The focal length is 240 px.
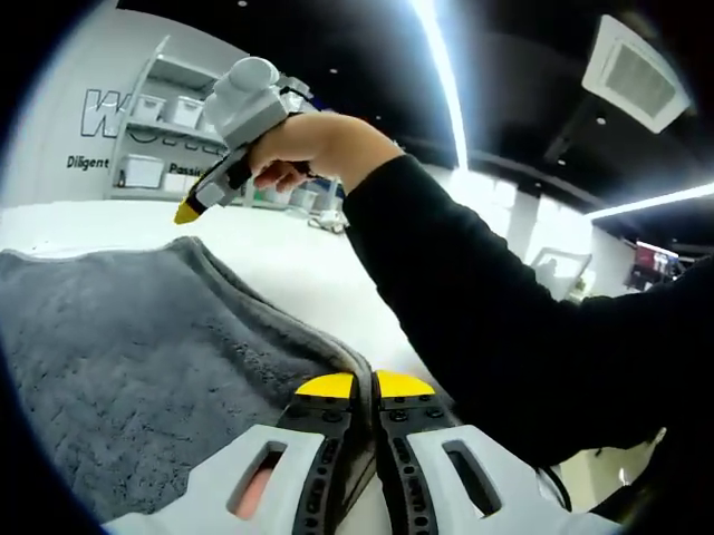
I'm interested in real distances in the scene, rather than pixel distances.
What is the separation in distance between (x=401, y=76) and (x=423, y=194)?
341.4 cm

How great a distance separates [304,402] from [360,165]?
0.155m

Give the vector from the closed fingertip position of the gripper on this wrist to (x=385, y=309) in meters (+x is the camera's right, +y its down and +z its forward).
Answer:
(0.036, 0.007, 0.196)

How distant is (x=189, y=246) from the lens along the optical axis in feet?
0.795

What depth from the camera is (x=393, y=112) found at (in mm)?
3487

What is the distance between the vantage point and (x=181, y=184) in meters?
1.713

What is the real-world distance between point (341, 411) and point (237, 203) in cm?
255.2

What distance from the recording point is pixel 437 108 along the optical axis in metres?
3.012

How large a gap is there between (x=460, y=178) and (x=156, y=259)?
5.946 metres

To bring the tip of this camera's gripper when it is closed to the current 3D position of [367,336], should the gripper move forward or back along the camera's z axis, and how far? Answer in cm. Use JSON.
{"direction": "forward", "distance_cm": 11.2}

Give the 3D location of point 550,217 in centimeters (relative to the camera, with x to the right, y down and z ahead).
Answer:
(415.6, -108.2, 387.7)

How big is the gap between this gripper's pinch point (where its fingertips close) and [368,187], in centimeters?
11.0

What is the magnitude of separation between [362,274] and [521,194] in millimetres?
5471

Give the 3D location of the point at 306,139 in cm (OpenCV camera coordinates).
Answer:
(-4.5, -10.4, 17.0)

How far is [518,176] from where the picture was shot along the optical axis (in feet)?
13.853

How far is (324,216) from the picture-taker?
1013mm

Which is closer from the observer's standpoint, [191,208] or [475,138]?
[191,208]

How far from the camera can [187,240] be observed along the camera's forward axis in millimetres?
251

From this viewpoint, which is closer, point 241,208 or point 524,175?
point 241,208

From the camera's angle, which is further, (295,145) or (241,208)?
(241,208)

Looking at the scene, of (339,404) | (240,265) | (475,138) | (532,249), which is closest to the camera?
(339,404)

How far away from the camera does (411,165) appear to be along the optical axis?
0.156 metres

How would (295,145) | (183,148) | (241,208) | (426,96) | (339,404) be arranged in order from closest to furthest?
1. (339,404)
2. (295,145)
3. (241,208)
4. (183,148)
5. (426,96)

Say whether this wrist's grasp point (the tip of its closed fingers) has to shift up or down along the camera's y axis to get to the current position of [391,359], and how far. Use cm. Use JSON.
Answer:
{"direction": "down", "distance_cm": 3.5}

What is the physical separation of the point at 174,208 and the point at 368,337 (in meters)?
0.784

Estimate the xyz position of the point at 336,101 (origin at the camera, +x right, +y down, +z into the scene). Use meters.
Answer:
(-0.430, -2.903, 3.414)

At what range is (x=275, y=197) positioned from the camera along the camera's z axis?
2819 mm
